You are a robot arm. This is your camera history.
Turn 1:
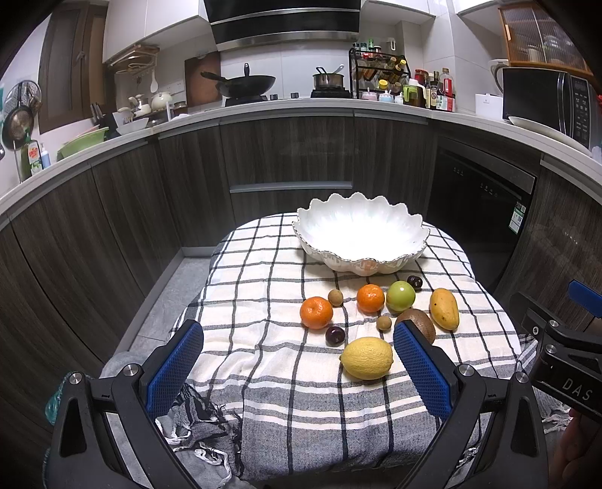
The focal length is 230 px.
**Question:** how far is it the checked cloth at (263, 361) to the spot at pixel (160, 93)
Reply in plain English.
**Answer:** They're about 1741 millimetres apart.

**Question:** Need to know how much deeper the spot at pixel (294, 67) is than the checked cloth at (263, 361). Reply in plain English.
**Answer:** Roughly 831 millimetres farther from the camera.

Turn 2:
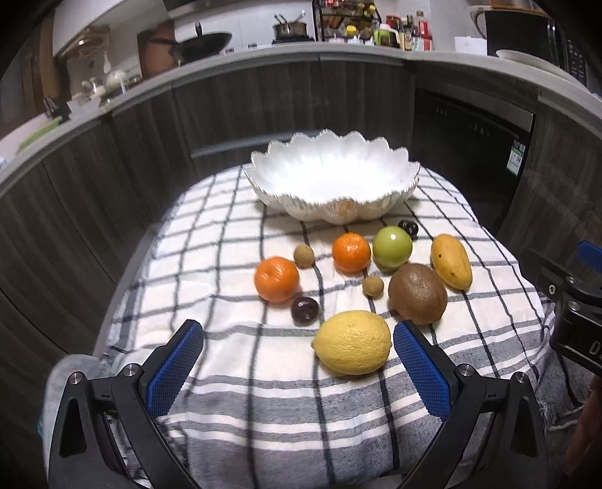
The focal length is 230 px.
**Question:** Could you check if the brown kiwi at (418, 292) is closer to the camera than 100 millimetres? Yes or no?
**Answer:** no

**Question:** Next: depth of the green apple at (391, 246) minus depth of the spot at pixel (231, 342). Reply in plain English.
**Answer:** Roughly 36 millimetres farther from the camera.

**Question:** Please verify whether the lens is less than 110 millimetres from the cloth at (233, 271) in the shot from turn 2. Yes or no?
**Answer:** no

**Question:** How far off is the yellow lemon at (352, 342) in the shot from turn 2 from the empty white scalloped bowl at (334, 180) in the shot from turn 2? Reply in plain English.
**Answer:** Looks like 332 millimetres.

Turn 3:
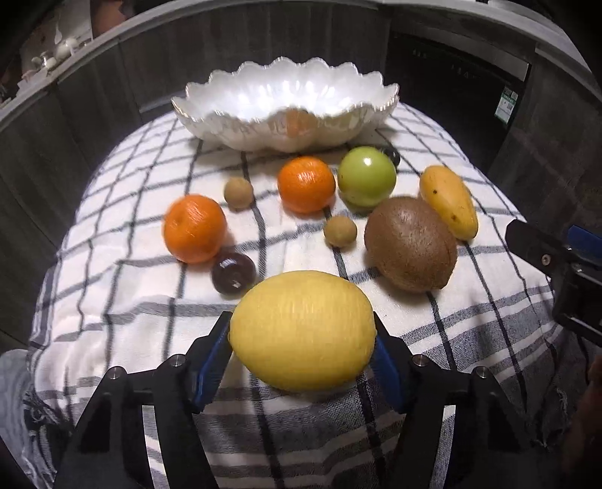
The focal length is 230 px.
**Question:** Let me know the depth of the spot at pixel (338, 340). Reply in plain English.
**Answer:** Around 75 millimetres.

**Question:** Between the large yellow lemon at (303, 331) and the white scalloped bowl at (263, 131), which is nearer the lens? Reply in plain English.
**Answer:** The large yellow lemon is closer.

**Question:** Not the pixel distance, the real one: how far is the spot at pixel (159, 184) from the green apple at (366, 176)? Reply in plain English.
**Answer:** Roughly 211 millimetres.

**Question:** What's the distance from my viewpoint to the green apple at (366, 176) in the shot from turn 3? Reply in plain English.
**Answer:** Roughly 160 millimetres from the viewpoint.

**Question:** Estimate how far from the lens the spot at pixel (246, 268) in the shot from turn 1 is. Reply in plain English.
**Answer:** It's roughly 459 millimetres from the lens.

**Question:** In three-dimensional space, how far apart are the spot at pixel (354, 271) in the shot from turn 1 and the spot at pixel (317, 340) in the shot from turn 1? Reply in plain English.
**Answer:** ~140 millimetres

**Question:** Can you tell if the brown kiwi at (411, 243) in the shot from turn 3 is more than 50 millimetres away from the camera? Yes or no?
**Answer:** yes

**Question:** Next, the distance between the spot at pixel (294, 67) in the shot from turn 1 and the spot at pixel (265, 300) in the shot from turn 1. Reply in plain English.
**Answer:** Best guess: 1474 millimetres.

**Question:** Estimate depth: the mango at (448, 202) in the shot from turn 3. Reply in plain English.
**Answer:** Roughly 157 millimetres.

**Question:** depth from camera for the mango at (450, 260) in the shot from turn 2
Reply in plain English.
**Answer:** Its depth is about 226 millimetres.

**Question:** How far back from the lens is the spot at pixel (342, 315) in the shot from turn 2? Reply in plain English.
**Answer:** 175 millimetres.

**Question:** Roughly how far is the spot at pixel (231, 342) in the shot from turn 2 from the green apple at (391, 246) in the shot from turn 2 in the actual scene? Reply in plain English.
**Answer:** I'd say 196 millimetres.

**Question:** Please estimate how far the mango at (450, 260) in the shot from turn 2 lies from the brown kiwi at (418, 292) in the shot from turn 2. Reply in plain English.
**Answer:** They're about 83 millimetres apart.

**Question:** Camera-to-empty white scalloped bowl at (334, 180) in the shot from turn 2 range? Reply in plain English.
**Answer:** Around 416 millimetres.

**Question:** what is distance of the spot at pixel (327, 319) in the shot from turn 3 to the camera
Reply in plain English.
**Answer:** Somewhere near 78 millimetres.

